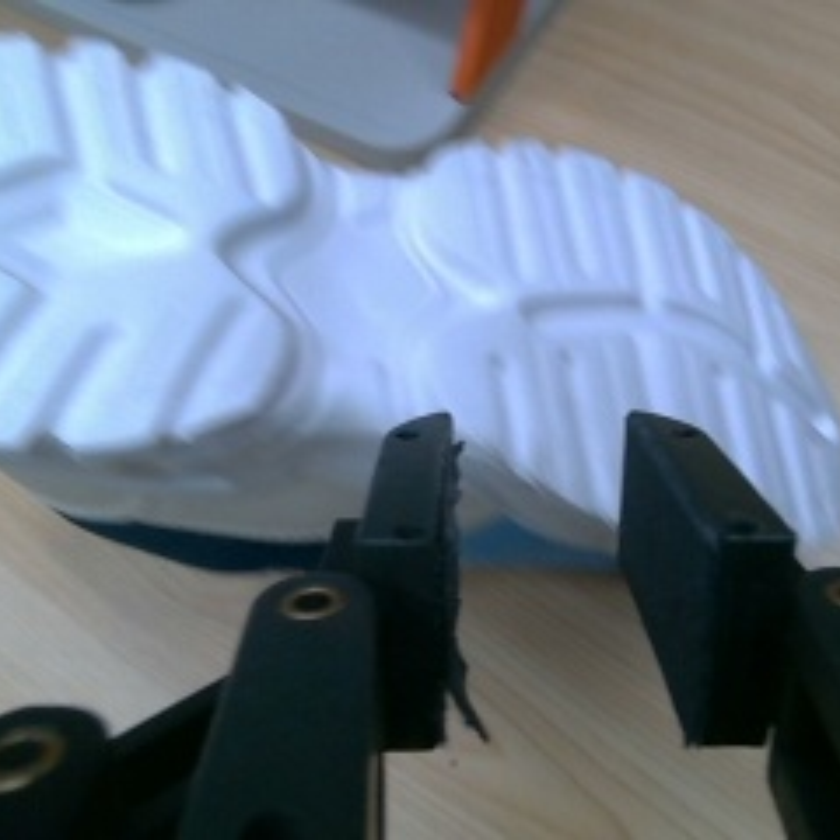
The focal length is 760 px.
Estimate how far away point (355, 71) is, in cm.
27.9
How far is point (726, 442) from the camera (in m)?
0.159
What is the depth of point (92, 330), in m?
0.122
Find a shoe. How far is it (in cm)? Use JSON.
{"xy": [71, 281], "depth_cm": 12.5}
